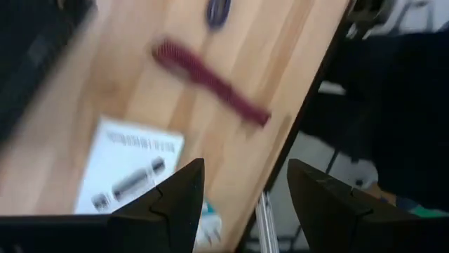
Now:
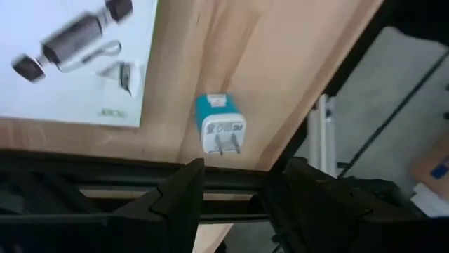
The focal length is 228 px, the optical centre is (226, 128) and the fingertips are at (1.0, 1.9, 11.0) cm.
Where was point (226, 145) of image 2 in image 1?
[212, 237]
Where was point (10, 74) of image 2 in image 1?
[89, 206]
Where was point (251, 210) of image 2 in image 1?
out of view
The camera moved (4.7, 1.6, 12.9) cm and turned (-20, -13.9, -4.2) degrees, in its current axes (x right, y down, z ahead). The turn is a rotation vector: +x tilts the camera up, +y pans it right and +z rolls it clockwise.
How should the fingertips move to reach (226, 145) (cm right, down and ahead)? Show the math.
In image 1: (212, 237)
Lens distortion: small
Corrected for the turn = (212, 237) rotated by (20, 13.9, 4.2) degrees = (262, 151)
Parallax in x = 262 − 226 = 36 px
Pixels from centre = 262 − 226 = 36 px
Depth = (focal length × move right − pixels from centre × move ahead) ÷ parallax = (228 × 4.7 − 36 × 12.9) ÷ 36 = (1071.6 − 464.4) ÷ 36 = 607.2 ÷ 36 = 16.9 cm
Right of the camera = (x − centre x) × depth ÷ focal length = (226 − 226) × 16.9 ÷ 228 = 0.0 cm
Down from the camera = (y − centre y) × depth ÷ focal length = (145 − 128) × 16.9 ÷ 228 = 1.3 cm
Offset = (right, down, depth) − fingertips = (0.0, 1.3, 16.9) − (1.0, 1.9, 11.0) = (-1.0, -0.6, 5.9) cm
Is that point where the fingertips would close? no
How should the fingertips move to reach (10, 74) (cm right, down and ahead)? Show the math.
In image 1: (89, 206)
Lens distortion: small
Corrected for the turn = (89, 206) rotated by (20, 13.9, 4.2) degrees = (159, 113)
Parallax in x = 159 − 10 = 149 px
Pixels from centre = 159 − 226 = -67 px
Depth = (focal length × move right − pixels from centre × move ahead) ÷ parallax = (228 × 4.7 − (-67) × 12.9) ÷ 149 = (1071.6 − (-864.3)) ÷ 149 = 1935.9 ÷ 149 = 13.0 cm
Right of the camera ≈ -12.5 cm
Down from the camera ≈ -3.1 cm
Offset = (right, down, depth) − fingertips = (-12.5, -3.1, 13.0) − (1.0, 1.9, 11.0) = (-13.5, -5.0, 2.0) cm
Is that point where the fingertips would close? no
